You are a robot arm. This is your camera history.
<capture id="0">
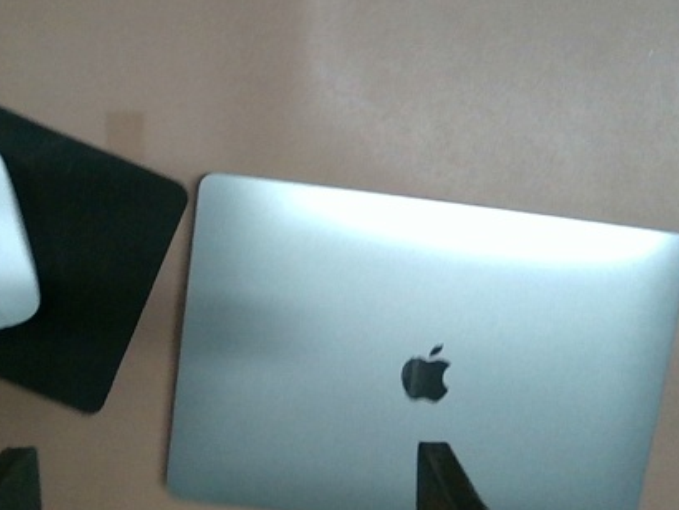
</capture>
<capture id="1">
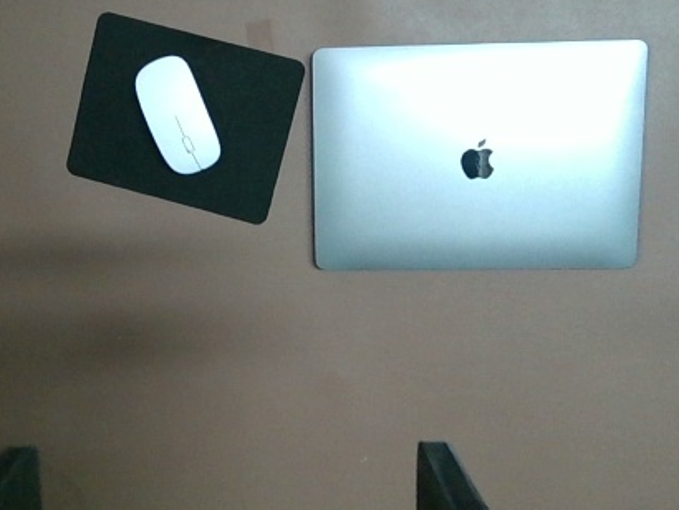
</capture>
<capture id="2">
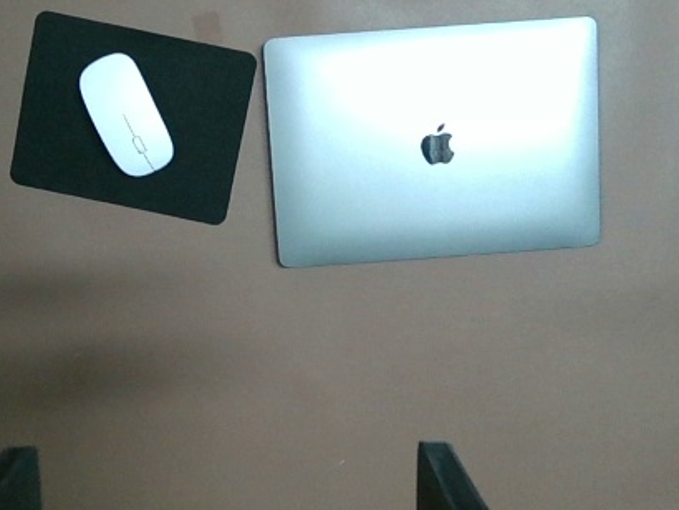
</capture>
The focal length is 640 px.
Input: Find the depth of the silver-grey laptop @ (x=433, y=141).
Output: Roughly 0.593 m
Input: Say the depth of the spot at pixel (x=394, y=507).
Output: Roughly 0.657 m
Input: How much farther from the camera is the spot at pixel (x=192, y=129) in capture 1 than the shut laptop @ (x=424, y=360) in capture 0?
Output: 0.175 m
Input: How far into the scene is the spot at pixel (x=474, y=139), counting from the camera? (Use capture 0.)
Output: Roughly 0.396 m
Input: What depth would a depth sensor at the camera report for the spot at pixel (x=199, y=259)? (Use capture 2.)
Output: Roughly 0.597 m
